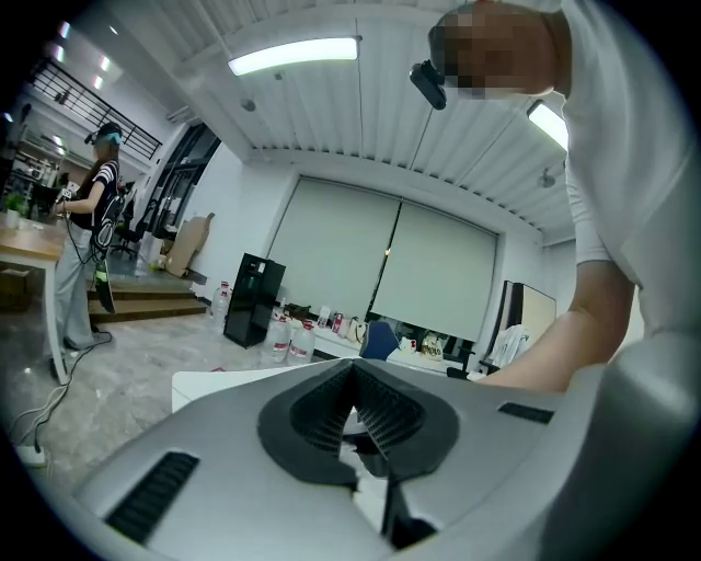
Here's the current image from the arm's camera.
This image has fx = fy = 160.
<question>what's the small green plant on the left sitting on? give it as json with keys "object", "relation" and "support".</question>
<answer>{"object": "green plant", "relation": "on", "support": "wooden-topped table"}</answer>
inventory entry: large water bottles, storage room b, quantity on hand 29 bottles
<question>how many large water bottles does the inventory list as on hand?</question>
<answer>29 bottles</answer>
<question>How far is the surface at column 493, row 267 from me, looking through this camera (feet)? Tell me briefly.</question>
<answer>Estimated at 7.5 ft.</answer>
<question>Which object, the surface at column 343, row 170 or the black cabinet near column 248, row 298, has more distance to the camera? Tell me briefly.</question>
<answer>Probably the surface at column 343, row 170.</answer>
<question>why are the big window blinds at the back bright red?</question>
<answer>they aren't red, they're a pale greenish white.</answer>
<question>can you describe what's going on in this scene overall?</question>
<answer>it's a fisheye view of a bright indoor workspace, with a grey gripper with black jaws in the foreground. someone in a white top leans in on the right, while another person wearing headgear stands by a table on the left. behind them are big pale window blinds, a black cabinet and some large clear bottles.</answer>
